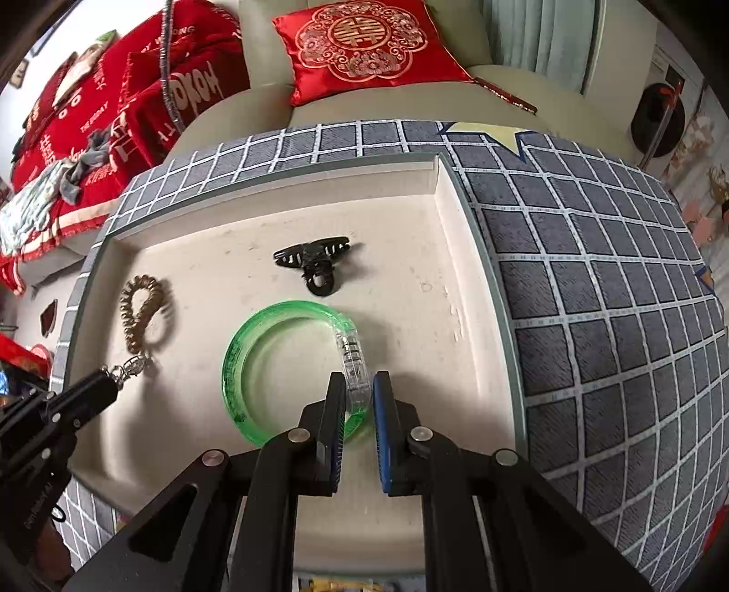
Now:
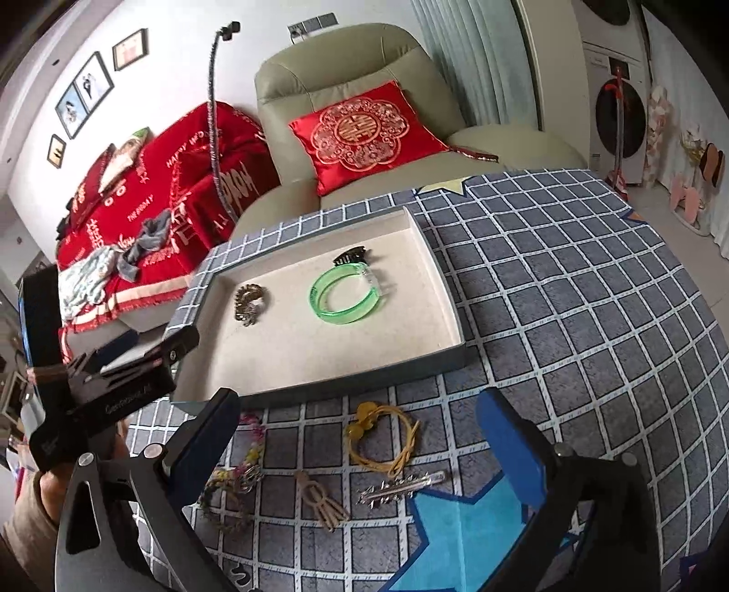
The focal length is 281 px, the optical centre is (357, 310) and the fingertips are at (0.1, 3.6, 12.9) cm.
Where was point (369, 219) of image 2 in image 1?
[363, 166]
